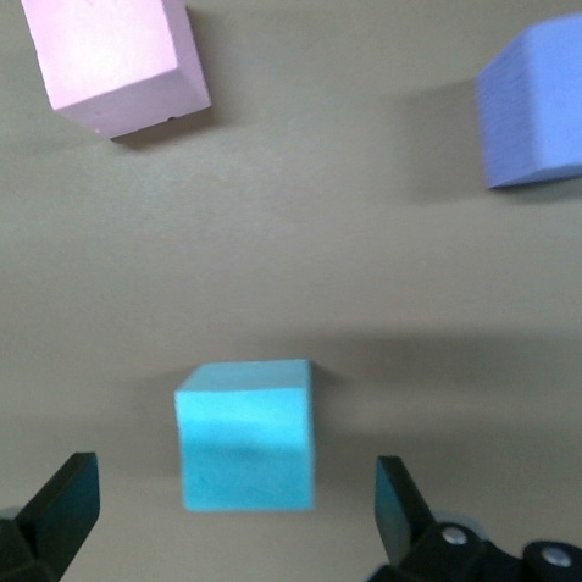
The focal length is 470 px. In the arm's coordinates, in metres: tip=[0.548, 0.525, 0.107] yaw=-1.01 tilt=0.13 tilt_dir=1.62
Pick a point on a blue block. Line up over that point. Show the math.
Blue block: at (569, 97)
Spot straight below the gripper: (262, 414)
Gap right in the picture ≈ 0.132 m
Gap up in the picture ≈ 0.139 m
Picture right, in the arm's axes = (cos(yaw), sin(yaw)) = (cos(-1.01), sin(-1.01)) = (0.532, -0.847)
Picture up, in the arm's axes = (-sin(yaw), cos(yaw)) = (0.847, 0.532)
Move = gap right × picture right + gap up × picture up = 0.132 × (0.532, -0.847) + 0.139 × (0.847, 0.532) = (0.188, -0.038) m
Goal = tip + move = (0.548, 0.525) + (0.188, -0.038) = (0.736, 0.487) m
Distance to move = √(0.188² + (-0.038)²) = 0.192 m
Lined up before moving (within 0.02 m)? 0.192 ≥ 0.02, so no
